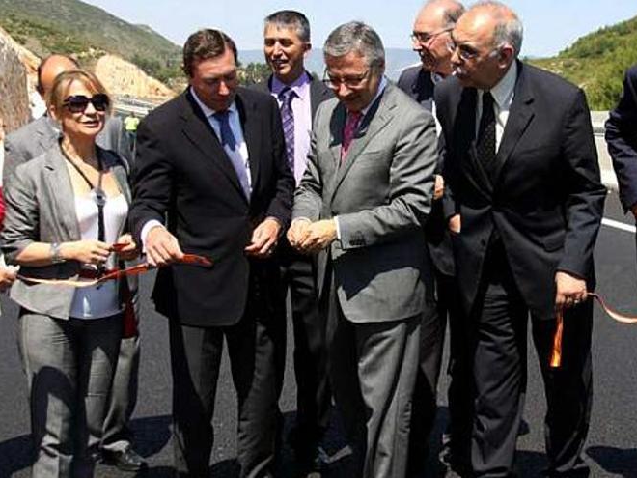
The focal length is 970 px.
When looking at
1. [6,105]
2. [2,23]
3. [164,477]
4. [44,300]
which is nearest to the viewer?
[44,300]

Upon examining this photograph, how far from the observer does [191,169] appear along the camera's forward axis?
4.15 meters

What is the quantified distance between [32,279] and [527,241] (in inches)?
82.3

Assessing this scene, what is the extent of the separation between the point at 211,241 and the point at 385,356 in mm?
893

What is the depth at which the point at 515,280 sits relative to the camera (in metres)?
4.26

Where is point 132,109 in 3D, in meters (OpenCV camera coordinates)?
(-4.57, -3.19, 23.92)

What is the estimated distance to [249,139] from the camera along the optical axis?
4.29 meters

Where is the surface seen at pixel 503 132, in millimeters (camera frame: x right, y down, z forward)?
(791, -455, 4139)

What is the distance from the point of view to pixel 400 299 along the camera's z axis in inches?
160

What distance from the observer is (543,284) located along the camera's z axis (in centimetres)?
423

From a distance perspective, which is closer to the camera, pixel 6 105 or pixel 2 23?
pixel 6 105

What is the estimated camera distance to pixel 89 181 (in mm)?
4082

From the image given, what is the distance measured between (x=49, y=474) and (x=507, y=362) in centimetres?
203

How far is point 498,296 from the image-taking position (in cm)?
434

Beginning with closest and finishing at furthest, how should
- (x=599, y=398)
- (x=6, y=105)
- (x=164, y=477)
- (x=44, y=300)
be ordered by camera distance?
(x=44, y=300), (x=164, y=477), (x=599, y=398), (x=6, y=105)

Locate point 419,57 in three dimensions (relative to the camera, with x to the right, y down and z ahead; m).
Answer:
(0.56, -1.01, 5.36)

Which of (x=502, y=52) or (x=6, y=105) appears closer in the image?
(x=502, y=52)

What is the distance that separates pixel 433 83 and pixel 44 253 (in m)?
2.37

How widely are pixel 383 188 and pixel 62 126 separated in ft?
4.49

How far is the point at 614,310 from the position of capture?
26.5 ft

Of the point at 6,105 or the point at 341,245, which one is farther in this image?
the point at 6,105

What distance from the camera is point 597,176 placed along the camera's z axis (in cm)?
412

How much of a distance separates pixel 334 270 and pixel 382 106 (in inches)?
28.7
